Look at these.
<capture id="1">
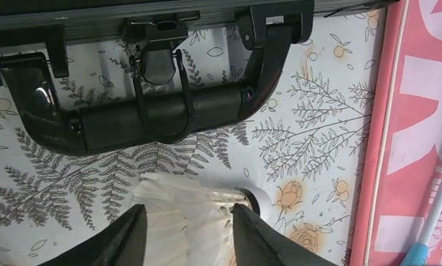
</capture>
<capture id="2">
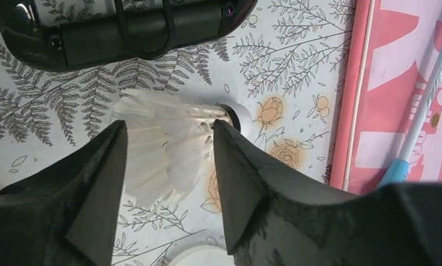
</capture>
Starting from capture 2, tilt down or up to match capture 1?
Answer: up
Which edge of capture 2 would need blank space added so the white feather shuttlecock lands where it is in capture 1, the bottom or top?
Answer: top
